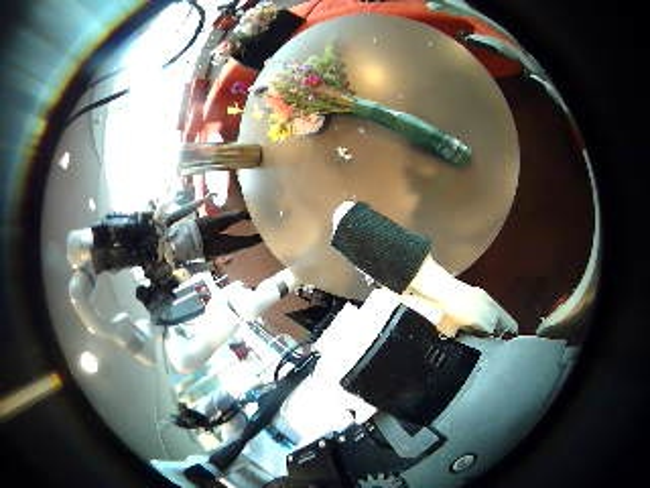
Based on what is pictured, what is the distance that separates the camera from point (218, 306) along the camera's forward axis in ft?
1.484

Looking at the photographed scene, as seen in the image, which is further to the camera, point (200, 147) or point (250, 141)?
point (250, 141)

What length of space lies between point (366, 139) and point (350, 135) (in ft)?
0.134

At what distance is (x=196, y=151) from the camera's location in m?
0.319

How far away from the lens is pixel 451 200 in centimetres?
22.1

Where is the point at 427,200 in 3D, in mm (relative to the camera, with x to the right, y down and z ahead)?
(205, -76, 249)

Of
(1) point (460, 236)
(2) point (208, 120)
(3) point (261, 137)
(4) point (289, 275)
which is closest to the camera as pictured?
(1) point (460, 236)

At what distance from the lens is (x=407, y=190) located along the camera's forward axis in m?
0.268

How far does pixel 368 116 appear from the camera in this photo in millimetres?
223

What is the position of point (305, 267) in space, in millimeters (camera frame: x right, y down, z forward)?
(-49, 95, 531)

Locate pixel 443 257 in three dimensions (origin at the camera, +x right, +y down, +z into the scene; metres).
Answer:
(0.253, 0.035, 0.258)

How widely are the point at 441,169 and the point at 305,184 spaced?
0.330 meters

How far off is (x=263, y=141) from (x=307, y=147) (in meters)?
0.219

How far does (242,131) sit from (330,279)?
2.270 ft

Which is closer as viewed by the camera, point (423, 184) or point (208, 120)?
point (423, 184)

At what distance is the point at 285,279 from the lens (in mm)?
583

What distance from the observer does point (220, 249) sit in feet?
4.103

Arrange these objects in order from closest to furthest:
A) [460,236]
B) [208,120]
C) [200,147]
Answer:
[460,236], [200,147], [208,120]

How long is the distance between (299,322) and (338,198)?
0.453 m

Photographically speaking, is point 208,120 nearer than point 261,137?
No

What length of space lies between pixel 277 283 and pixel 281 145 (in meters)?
0.482

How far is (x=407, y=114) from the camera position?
19.1 cm

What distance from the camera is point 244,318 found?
0.463 m
